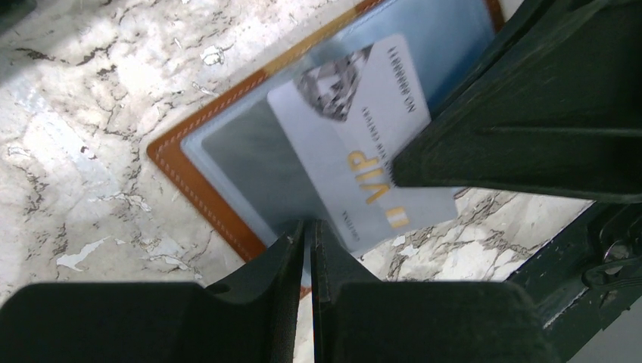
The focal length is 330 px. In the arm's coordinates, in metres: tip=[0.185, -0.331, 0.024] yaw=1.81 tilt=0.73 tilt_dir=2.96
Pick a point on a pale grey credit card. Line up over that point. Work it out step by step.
Pale grey credit card: pixel (350, 109)
Going straight down, the gripper lands at: (298, 216)
Gap right in the image ≈ 0.012 m
Gap up in the image ≈ 0.052 m
Image right, in the arm's axes = (cos(yaw), sin(yaw)) = (cos(1.81), sin(1.81)) = (-0.237, 0.972)
Image up, in the arm's axes = (-sin(yaw), cos(yaw)) = (-0.972, -0.237)
Move = gap right · image right + gap up · image up = 0.012 · (-0.237, 0.972) + 0.052 · (-0.972, -0.237) = (-0.053, -0.001) m
New position = tip + move = (0.185, -0.331) + (-0.053, -0.001) = (0.132, -0.332) m
Distance to move = √((-0.053)² + (-0.001)²) = 0.053 m
Already lined up (within 0.02 m)? 0.053 ≥ 0.02, so no
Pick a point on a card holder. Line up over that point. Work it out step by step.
Card holder: pixel (378, 18)
Going straight down, the gripper lands at: (298, 216)
Gap right in the image ≈ 0.025 m
Gap up in the image ≈ 0.087 m
Image right, in the arm's axes = (cos(yaw), sin(yaw)) = (cos(1.81), sin(1.81)) = (-0.237, 0.972)
Image up, in the arm's axes = (-sin(yaw), cos(yaw)) = (-0.972, -0.237)
Move = gap right · image right + gap up · image up = 0.025 · (-0.237, 0.972) + 0.087 · (-0.972, -0.237) = (-0.090, 0.004) m
New position = tip + move = (0.185, -0.331) + (-0.090, 0.004) = (0.095, -0.327) m
Distance to move = √((-0.090)² + 0.004²) = 0.090 m
Already lined up (within 0.02 m)? 0.090 ≥ 0.02, so no
